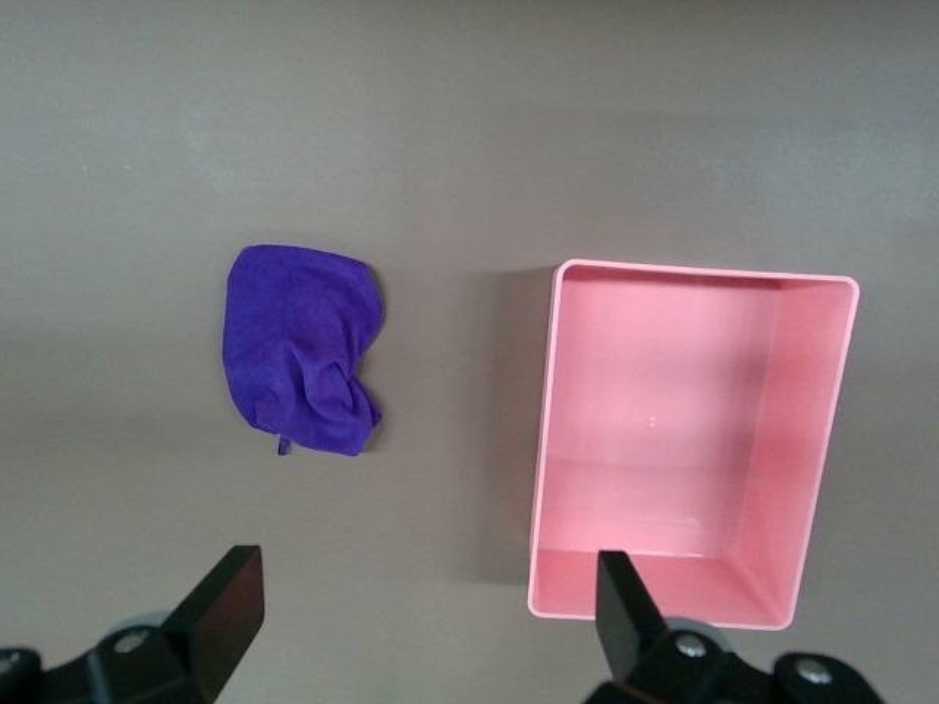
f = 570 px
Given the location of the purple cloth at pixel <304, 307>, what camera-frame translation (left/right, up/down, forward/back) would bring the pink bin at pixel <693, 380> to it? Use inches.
left 15.0 inches, then up 2.8 inches, then back 0.9 inches

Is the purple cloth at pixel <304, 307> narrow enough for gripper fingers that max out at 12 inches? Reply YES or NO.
YES

